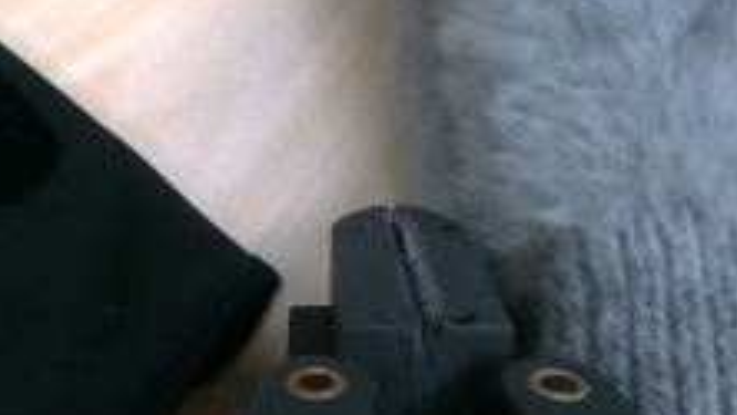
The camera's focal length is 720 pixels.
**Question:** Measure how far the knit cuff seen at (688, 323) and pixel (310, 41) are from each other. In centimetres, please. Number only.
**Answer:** 10.4

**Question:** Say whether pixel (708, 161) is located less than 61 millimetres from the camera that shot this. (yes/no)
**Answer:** no

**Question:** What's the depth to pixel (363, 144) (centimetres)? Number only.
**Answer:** 15.8

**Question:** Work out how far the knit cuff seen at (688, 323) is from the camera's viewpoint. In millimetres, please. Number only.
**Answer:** 93

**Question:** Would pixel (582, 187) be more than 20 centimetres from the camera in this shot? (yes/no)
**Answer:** no

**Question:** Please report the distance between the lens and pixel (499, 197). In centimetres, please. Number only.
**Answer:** 10.6

